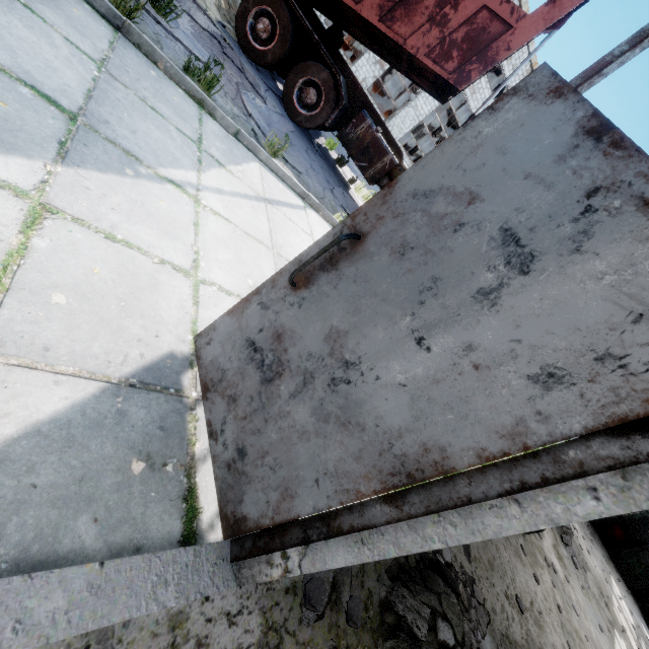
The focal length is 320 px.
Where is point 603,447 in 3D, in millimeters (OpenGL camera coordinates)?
(789, -348, -917)

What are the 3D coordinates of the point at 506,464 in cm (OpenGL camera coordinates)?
(59, -45, -104)

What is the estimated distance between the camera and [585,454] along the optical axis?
0.94m

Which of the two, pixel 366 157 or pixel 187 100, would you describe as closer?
pixel 187 100

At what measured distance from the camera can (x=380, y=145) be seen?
7398 millimetres

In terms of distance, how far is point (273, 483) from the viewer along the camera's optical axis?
5.00ft

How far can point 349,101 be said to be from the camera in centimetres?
786

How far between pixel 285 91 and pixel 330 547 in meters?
8.81

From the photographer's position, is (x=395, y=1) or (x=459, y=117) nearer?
(x=395, y=1)

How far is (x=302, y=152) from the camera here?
7242 mm

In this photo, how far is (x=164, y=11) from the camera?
14.7 ft

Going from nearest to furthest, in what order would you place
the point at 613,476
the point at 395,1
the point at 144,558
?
the point at 613,476 → the point at 144,558 → the point at 395,1

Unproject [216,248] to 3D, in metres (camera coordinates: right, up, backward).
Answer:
(-0.99, 0.69, -2.97)

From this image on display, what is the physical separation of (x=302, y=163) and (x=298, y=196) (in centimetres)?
170

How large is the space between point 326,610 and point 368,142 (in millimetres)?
8095

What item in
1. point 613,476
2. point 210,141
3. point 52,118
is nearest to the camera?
point 613,476

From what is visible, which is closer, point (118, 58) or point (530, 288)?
point (530, 288)

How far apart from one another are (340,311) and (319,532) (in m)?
0.95

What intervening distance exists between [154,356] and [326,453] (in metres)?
1.23

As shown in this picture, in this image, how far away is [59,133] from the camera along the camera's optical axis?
87.0 inches

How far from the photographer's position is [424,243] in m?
1.31

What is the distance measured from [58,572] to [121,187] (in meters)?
2.36

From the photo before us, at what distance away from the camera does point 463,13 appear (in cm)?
614
